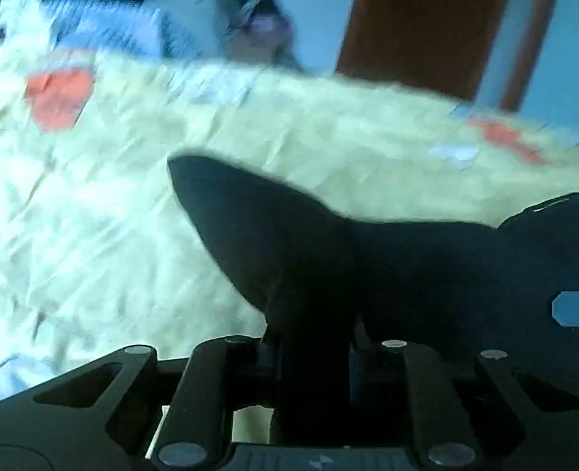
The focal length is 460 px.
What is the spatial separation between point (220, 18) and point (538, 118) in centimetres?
123.6

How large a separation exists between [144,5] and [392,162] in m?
1.503

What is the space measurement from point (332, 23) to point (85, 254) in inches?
88.04

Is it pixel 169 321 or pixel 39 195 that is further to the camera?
pixel 39 195

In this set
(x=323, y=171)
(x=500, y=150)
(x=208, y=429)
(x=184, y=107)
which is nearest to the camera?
(x=208, y=429)

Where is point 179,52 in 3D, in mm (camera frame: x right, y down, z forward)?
(-222, -356, 838)

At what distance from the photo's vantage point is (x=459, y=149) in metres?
0.503

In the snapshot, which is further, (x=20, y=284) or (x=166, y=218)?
(x=166, y=218)

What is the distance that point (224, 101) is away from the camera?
48.4cm

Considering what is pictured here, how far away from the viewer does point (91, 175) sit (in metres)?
0.320

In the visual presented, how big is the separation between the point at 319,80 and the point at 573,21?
1054 mm

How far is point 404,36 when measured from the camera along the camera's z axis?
2210 millimetres

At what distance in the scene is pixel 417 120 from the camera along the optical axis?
0.552 meters

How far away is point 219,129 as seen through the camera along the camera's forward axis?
0.425m

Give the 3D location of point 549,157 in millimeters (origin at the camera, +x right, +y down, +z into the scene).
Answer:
(352, -104, 546)

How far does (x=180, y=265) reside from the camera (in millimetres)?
267

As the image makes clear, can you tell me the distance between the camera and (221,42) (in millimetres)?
1702

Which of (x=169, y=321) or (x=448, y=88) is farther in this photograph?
(x=448, y=88)

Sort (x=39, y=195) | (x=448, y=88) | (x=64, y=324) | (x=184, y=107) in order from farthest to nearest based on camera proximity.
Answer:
(x=448, y=88), (x=184, y=107), (x=39, y=195), (x=64, y=324)

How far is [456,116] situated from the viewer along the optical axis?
0.602 m

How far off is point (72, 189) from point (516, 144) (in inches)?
21.01

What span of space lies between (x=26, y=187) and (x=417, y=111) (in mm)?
474

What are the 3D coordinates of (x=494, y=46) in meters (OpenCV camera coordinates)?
(1.123, -1.044, 2.209)
